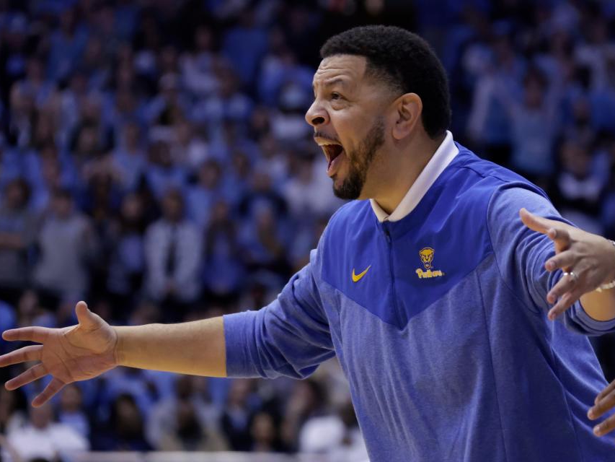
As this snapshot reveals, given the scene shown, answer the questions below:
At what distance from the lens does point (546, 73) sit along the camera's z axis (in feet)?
76.8

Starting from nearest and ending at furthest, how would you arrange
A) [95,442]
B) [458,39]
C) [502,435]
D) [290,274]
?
1. [502,435]
2. [95,442]
3. [290,274]
4. [458,39]

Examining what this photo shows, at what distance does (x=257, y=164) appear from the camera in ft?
71.7

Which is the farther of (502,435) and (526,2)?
(526,2)

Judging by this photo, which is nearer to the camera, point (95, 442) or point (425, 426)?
point (425, 426)

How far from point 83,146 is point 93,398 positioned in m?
4.82

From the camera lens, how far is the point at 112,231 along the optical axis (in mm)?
20559

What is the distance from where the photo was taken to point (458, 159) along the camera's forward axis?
679 centimetres

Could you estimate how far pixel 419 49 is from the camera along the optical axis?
22.5ft

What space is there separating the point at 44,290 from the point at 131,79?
4701 mm

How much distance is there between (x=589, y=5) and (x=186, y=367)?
19341 mm

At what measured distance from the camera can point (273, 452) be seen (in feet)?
55.6

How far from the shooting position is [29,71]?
24255 mm

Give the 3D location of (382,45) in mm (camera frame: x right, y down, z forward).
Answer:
(247, -613, 6823)

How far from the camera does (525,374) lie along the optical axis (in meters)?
5.95

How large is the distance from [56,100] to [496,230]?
57.6ft

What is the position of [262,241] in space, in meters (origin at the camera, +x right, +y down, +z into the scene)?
(-0.45, 0.10, 20.42)

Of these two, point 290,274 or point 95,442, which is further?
point 290,274

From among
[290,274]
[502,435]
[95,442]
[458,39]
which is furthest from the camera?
[458,39]

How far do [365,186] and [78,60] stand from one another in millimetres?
18397

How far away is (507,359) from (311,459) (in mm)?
9742

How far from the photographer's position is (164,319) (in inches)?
782

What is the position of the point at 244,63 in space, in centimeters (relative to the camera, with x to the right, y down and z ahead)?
(-76, -203, 2515)
